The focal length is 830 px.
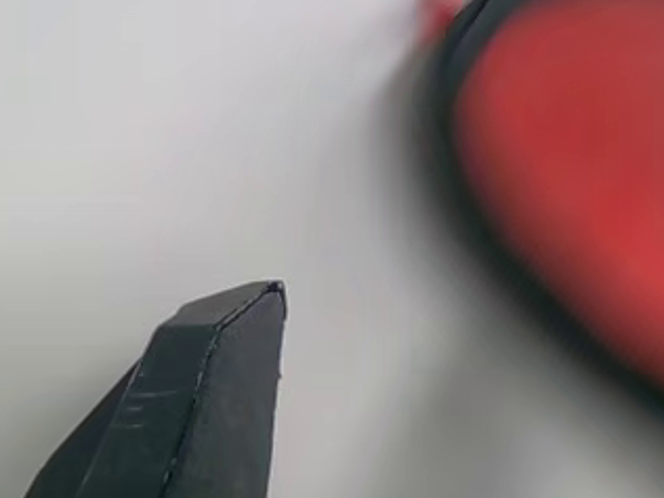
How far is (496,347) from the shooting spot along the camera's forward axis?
0.147 metres

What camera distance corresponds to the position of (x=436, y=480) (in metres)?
0.130

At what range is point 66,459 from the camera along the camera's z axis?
0.226 feet

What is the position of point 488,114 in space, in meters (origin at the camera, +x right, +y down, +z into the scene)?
(0.035, -0.030, 0.179)

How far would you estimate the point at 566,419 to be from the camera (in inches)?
5.46

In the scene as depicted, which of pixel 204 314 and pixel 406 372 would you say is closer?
pixel 204 314

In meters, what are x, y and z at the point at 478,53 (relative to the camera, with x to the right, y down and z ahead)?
(0.035, -0.047, 0.195)

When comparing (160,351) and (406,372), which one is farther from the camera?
(406,372)

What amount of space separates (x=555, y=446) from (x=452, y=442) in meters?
0.017

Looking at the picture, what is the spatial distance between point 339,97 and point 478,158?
3.8cm

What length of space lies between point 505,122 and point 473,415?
2.74 inches

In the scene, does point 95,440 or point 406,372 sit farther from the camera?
point 406,372

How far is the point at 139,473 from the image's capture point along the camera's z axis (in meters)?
0.066

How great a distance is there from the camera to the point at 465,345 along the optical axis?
5.79 inches

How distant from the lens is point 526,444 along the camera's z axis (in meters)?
0.135

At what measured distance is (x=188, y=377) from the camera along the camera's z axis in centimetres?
7.4

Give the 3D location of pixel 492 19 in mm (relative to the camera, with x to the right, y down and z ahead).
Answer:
(41, -58, 205)

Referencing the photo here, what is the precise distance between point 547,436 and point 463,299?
30mm

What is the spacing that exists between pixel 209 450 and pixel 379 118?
0.125 metres

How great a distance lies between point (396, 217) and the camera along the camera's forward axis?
0.167 meters
